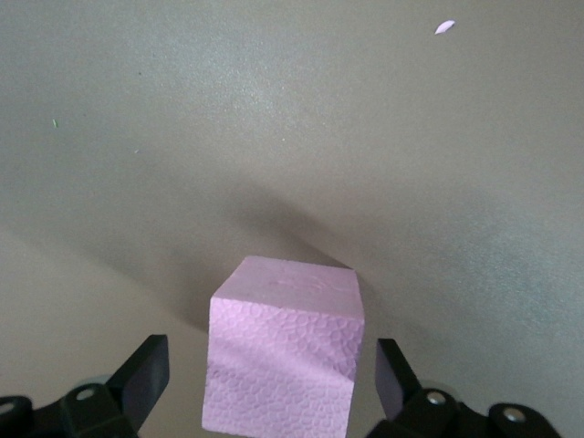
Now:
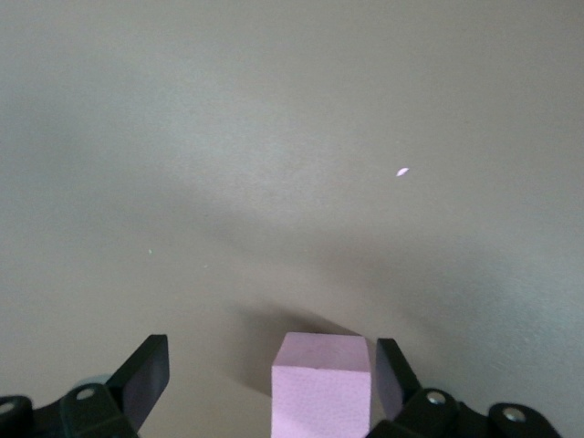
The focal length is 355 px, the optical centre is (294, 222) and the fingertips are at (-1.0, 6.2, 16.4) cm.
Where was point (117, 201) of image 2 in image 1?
out of view
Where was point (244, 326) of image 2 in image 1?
[187, 242]
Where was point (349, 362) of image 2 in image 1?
[332, 302]
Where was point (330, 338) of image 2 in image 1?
[307, 269]
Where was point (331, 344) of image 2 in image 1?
[308, 276]
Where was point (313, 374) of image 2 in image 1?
[276, 314]
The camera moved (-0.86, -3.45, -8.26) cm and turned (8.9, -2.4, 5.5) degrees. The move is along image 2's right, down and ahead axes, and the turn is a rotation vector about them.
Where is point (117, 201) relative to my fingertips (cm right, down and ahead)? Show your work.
Same point in image 1: out of view, so can't triangulate
Depth by eye ≈ 28.9 cm
Right of the camera ≈ -14.6 cm
Down from the camera ≈ -1.8 cm
From the fingertips = (right, down, depth) - fingertips = (-14.6, -1.8, 28.9) - (-1.0, 6.2, 16.4) = (-13.6, -8.0, 12.5) cm
Between the fingers? no
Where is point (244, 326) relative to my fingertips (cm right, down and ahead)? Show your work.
Same point in image 1: (187, 242)
Lens distortion: small
With the camera's turn undone = (187, 242) rotated by (-8.9, 2.4, -5.5) degrees = (206, 307)
Shift in x = 206 - 244 = -38 px
Pixels from centre = 206 - 294 = -88 px
Depth = (focal length × move right - pixels from centre × move ahead) / shift = (355 × (-0.86) - (-88) × (-8.26)) / (-38) = (-305.3 - 726.88) / (-38) = -1032.18 / (-38) = 27.2 cm
Right of the camera = (x - centre x) × depth / focal length = (244 - 294) × 27.2 / 355 = -3.8 cm
Down from the camera = (y - centre y) × depth / focal length = (326 - 222) × 27.2 / 355 = 8.0 cm
From the fingertips = (right, down, depth) - fingertips = (-3.8, 8.0, 27.2) - (-1.0, 6.2, 16.4) = (-2.8, 1.8, 10.8) cm
Between the fingers? no
